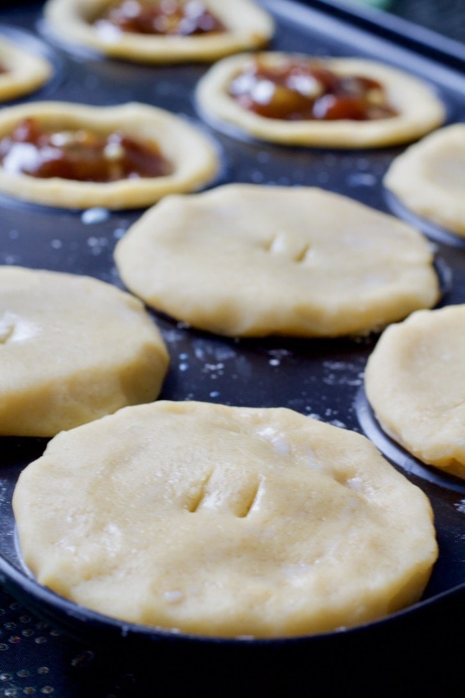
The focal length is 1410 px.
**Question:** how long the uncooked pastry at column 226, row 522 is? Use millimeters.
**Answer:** 75 millimeters

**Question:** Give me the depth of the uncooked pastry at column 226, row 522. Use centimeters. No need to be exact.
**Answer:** 25 centimeters

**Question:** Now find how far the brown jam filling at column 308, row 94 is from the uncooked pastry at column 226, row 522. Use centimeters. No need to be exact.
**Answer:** 19 centimeters

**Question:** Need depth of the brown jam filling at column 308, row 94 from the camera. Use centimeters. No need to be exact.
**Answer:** 40 centimeters

